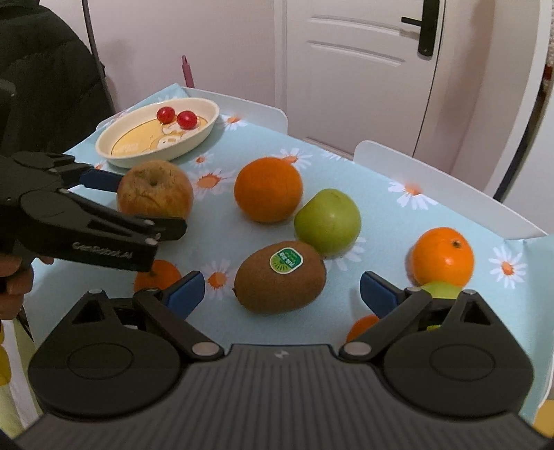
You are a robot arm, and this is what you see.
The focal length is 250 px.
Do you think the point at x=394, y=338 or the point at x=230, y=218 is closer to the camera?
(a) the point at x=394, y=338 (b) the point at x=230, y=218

a

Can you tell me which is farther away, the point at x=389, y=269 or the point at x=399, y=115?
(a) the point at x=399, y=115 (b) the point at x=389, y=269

a

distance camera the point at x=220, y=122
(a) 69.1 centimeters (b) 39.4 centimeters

b

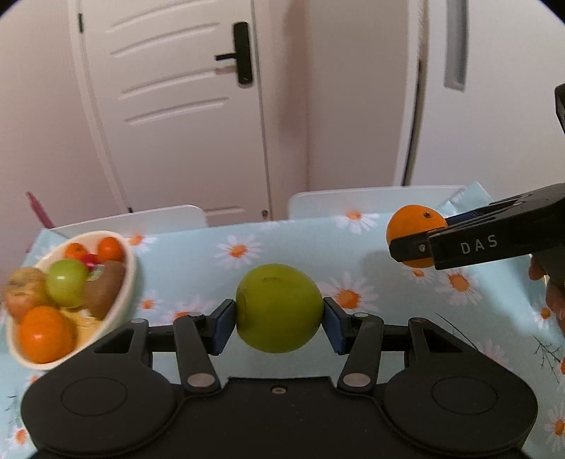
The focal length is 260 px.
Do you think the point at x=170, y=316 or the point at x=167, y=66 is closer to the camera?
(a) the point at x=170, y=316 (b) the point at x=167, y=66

a

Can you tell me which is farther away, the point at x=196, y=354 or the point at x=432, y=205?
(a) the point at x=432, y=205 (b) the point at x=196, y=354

a

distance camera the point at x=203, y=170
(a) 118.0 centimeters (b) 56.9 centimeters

a

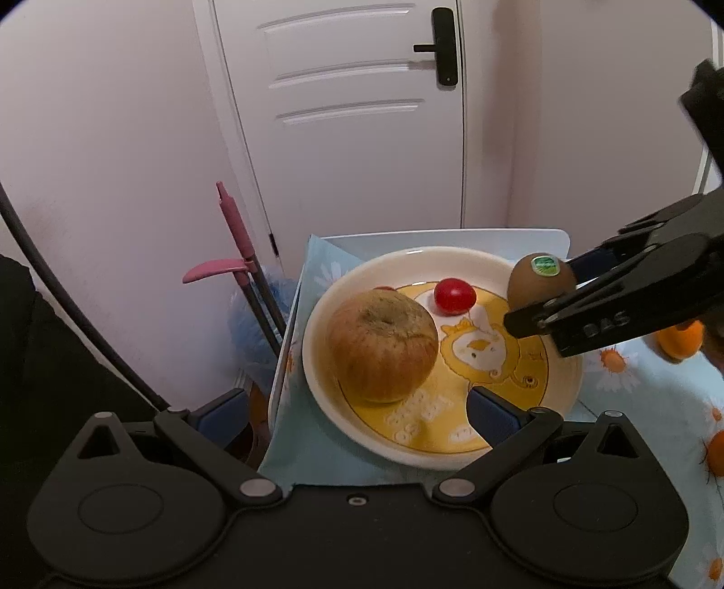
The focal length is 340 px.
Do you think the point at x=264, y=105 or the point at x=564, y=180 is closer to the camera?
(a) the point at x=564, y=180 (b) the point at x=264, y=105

a

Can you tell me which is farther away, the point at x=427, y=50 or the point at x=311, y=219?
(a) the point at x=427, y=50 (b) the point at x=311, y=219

b

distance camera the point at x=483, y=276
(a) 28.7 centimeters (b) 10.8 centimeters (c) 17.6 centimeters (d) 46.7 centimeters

a

